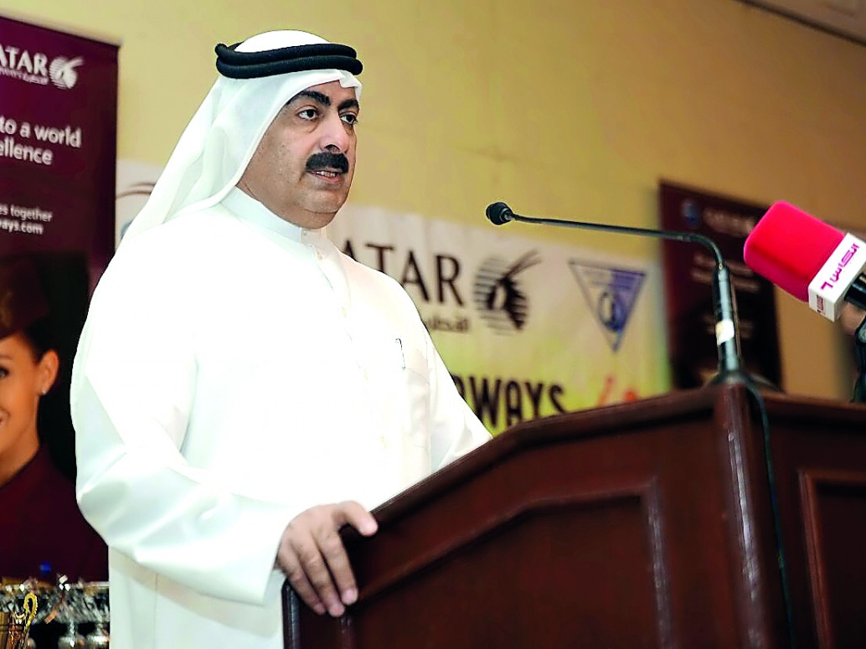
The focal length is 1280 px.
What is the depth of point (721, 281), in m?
1.505
